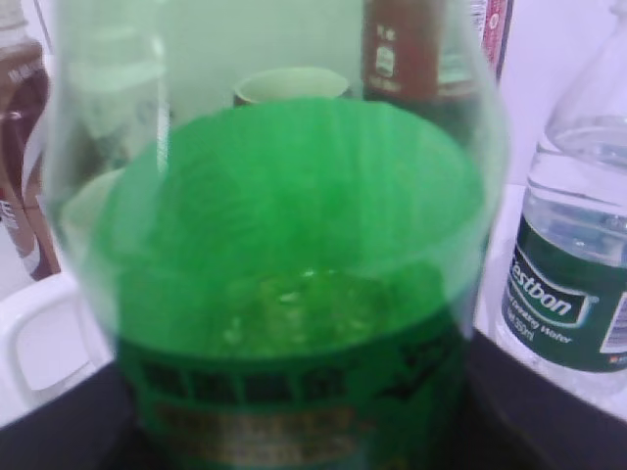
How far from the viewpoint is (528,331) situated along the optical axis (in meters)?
0.179

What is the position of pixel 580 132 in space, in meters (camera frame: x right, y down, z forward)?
(0.083, -0.026, 0.151)

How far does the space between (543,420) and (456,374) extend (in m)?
0.016

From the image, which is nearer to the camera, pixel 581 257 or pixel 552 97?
pixel 581 257

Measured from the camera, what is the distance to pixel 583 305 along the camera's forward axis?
16.0 centimetres

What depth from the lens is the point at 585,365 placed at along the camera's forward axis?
6.77 inches

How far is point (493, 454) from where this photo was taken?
0.058 metres

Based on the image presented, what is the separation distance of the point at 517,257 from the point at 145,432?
0.153 m

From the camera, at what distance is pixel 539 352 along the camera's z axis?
0.179m

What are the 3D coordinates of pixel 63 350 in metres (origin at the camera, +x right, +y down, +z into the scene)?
(-0.118, 0.062, 0.226)

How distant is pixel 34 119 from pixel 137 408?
0.544 ft

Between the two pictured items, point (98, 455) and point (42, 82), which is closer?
point (98, 455)

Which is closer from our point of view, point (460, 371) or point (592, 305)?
point (460, 371)

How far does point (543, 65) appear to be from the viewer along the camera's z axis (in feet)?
0.992

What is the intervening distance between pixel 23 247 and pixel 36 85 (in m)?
0.082

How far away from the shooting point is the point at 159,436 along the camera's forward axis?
69 mm

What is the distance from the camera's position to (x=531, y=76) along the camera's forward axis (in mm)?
308
